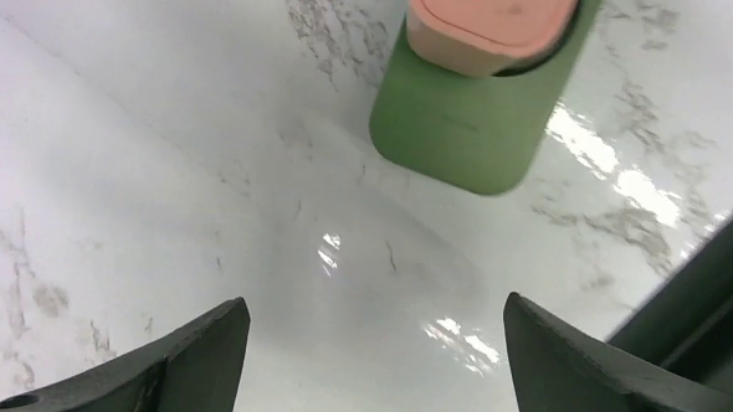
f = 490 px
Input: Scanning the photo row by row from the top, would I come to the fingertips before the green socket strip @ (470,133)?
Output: No
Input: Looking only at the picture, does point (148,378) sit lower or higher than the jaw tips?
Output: Lower
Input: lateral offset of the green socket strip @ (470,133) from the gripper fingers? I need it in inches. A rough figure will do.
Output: Right 1 inch
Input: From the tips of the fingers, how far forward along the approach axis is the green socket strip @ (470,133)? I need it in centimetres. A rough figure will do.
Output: 2 centimetres
